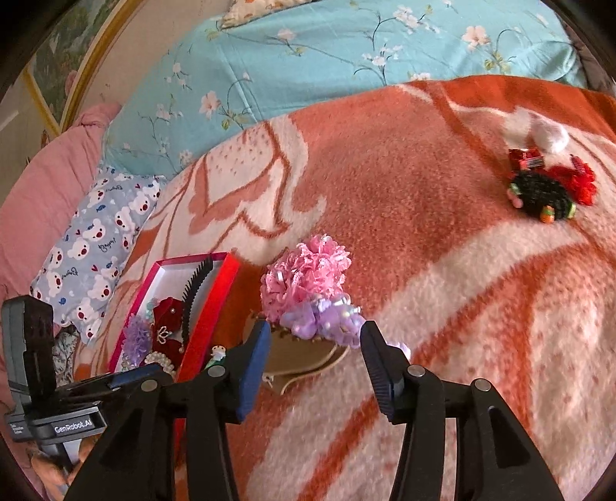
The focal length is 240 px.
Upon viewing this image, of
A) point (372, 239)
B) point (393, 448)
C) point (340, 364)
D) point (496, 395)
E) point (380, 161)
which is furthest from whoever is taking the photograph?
point (380, 161)

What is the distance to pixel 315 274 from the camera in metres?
0.180

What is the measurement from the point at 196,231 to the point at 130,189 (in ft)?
1.259

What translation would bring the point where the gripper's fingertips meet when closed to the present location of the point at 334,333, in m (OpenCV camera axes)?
(0.012, 0.003, 0.005)

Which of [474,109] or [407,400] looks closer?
[407,400]

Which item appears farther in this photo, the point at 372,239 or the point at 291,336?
the point at 372,239

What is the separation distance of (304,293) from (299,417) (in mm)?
92

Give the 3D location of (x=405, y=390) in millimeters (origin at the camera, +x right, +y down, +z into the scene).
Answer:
(33, 45, 71)

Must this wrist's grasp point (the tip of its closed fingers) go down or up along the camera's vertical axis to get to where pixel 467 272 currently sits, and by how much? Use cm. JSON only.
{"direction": "up", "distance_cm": 3.1}

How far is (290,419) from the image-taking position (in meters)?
0.145

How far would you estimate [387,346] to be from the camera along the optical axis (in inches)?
3.71

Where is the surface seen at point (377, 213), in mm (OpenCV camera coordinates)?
(68, -53, 236)

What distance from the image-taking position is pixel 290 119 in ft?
1.219

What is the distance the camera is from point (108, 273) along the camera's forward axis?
46.5 centimetres

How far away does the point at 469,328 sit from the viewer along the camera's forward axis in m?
0.126

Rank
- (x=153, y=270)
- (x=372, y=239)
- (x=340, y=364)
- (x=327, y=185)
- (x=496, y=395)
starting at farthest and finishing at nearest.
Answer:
1. (x=153, y=270)
2. (x=327, y=185)
3. (x=372, y=239)
4. (x=340, y=364)
5. (x=496, y=395)

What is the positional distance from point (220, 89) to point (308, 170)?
0.961 feet

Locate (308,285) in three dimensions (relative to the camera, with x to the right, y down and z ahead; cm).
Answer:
(-0.3, 1.6, 18.0)

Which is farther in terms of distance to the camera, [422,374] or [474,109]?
[474,109]

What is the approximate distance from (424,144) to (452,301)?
210mm

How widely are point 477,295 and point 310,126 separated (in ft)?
1.209

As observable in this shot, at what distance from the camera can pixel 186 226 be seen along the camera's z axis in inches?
17.41

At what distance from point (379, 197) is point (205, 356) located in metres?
0.265

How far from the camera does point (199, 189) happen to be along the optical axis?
0.489m

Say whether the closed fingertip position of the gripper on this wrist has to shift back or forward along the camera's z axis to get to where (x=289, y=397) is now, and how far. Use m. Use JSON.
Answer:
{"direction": "forward", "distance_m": 0.030}

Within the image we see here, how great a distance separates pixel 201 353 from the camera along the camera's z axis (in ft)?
0.762

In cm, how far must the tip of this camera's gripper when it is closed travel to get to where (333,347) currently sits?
2.0
